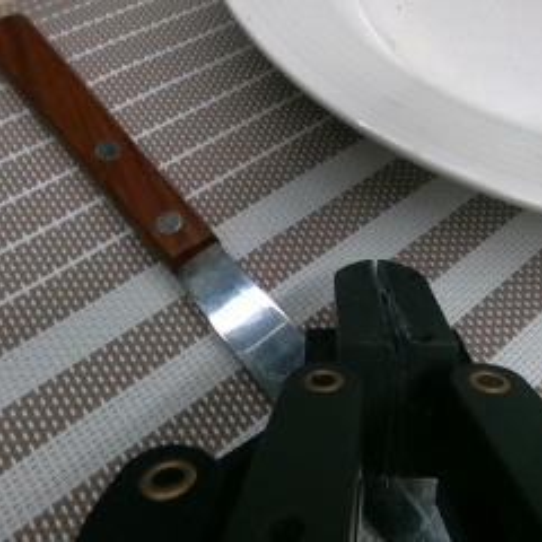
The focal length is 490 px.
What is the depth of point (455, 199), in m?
0.133
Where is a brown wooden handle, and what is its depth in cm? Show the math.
Position in the image: (10, 41)
Edges: (73, 155), (114, 119)
Apparent size = sqrt((114 - 73)**2 + (155 - 119)**2) = 55 px
True size ~ 1.4 cm
Distance = focal length * true size / apparent size = 490 * 1.4 / 55 = 12.5 cm
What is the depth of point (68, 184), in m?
0.126
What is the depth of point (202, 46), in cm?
15.2
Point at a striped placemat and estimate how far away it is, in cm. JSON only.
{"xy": [44, 364], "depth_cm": 10.4}
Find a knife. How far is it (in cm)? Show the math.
Position in the image: (254, 326)
Edges: (126, 213), (166, 180)
Apparent size = sqrt((166 - 126)**2 + (213 - 180)**2) = 52 px
True size ~ 1.2 cm
Distance = focal length * true size / apparent size = 490 * 1.2 / 52 = 11.3 cm
